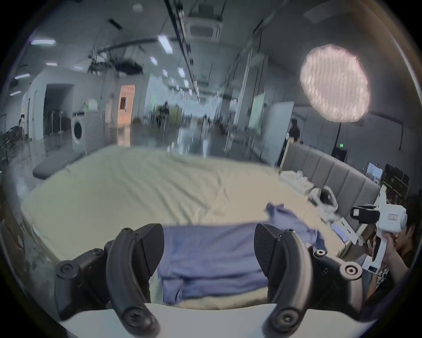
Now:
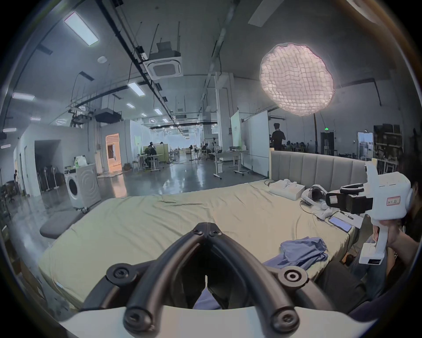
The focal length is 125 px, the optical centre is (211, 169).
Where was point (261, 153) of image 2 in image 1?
[274, 142]
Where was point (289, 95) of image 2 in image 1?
[324, 95]
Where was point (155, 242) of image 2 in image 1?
[159, 197]
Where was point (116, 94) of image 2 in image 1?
[142, 46]
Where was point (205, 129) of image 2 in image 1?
[224, 103]
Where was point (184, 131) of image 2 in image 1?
[201, 99]
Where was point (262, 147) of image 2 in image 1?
[277, 137]
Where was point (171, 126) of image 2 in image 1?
[190, 91]
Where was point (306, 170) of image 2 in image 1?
[320, 170]
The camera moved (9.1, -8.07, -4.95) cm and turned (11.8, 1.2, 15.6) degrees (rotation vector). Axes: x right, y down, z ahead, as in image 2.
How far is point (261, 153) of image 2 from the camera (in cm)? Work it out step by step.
Same point in image 1: (274, 142)
Lens distortion: too large to triangulate
Depth ≈ 334.2 cm
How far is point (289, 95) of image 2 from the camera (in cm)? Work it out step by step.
Same point in image 1: (324, 95)
Lens distortion: too large to triangulate
Depth ≈ 105.4 cm
